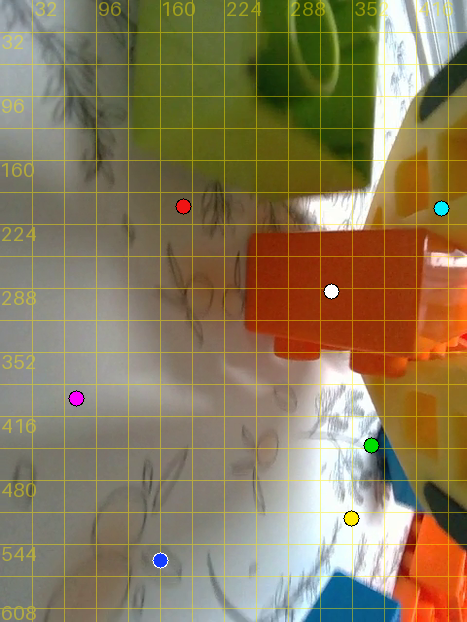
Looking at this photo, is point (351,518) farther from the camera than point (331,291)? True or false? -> True
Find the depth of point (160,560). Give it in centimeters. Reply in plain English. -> The estimated depth of point (160,560) from the camera is 6.0 cm.
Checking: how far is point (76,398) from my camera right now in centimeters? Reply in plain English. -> From the look of it, point (76,398) is 4.8 cm from the camera.
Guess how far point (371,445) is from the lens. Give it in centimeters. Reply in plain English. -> The scene depth at point (371,445) is 13.5 cm.
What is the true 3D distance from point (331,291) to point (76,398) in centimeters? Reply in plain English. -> Straight-line distance, point (331,291) to point (76,398): 4.2 cm.
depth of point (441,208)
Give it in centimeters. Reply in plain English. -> Relative to the camera, point (441,208) sits at a depth of 5.8 cm.
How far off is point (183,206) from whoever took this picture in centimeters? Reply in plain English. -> Point (183,206) lies at roughly 6.1 cm from the camera.
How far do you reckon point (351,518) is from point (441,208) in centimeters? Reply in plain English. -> Point (441,208) lies at a distance from point (351,518) of about 10.8 cm.
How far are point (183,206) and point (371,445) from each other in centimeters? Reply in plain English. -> The Euclidean distance from point (183,206) to point (371,445) measures 11.4 cm.
